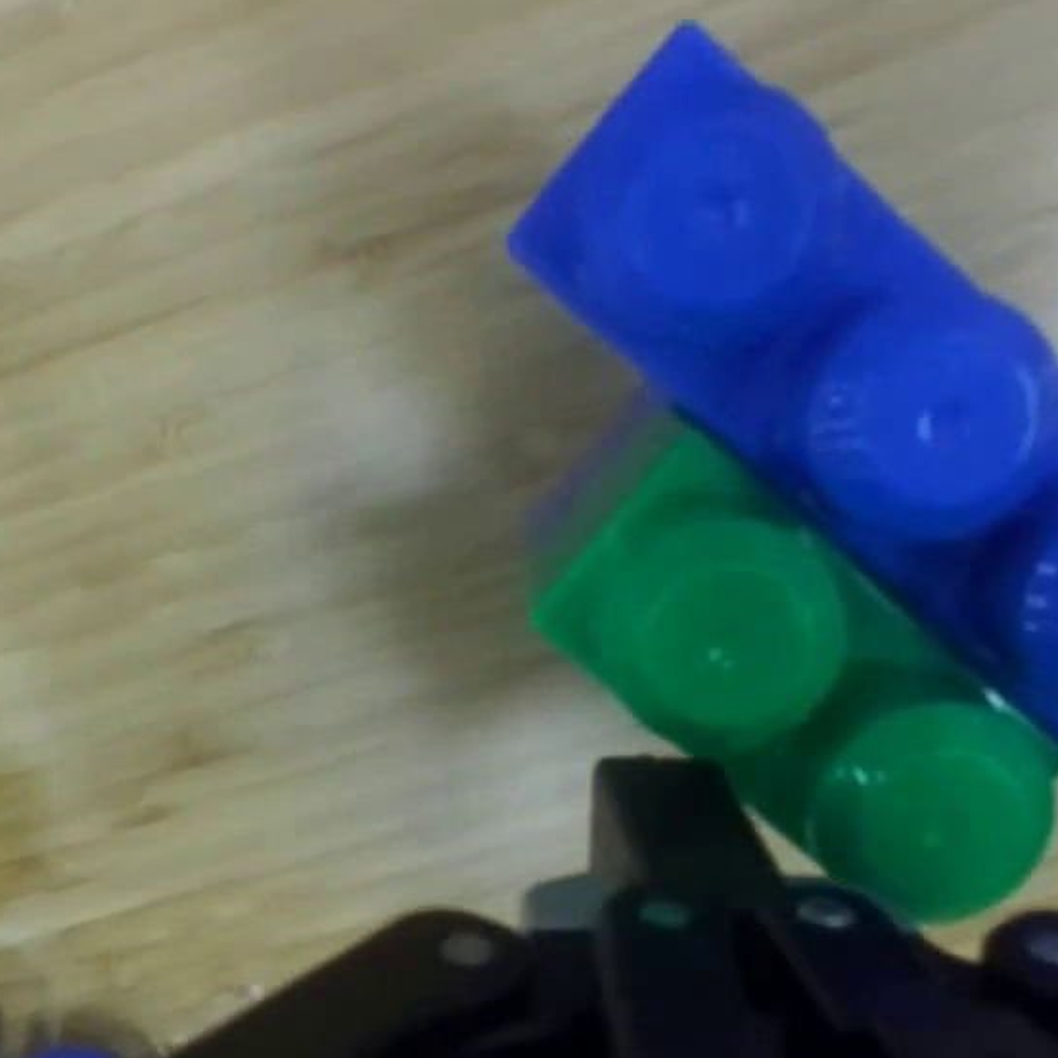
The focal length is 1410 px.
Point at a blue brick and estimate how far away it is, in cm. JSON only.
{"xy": [712, 240], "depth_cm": 15.0}
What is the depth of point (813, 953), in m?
0.122
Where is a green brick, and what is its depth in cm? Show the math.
Position in the image: (702, 604)
Edges: (722, 763), (875, 589)
Size in the image = sqrt((875 - 722)^2 + (763 - 589)^2) = 232 px
True size ≈ 2.8 cm
Depth = focal length * true size / size in the image = 1410 * 2.8 / 232 = 17.0 cm
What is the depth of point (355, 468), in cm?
24.5
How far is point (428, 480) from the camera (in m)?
0.245
